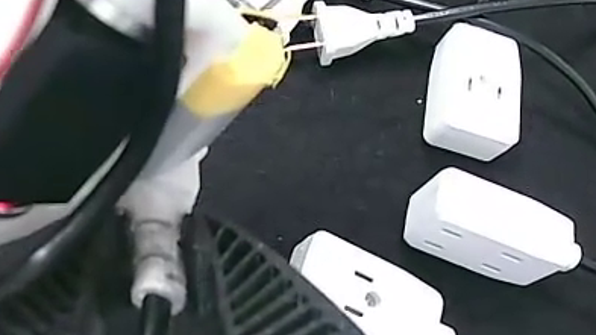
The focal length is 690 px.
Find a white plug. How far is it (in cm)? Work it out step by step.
Pixel: (467, 222)
Endpoints: (478, 272), (510, 190)
Size in pixels = sqrt((510 - 478)**2 + (272 - 190)**2) = 88 px
Physical size ~ 3.1 cm
Distance from the camera = focal length * physical size / size in pixels = 690 * 3.1 / 88 = 24.3 cm
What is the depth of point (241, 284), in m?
0.11
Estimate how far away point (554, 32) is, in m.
0.30
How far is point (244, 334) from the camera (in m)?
0.10
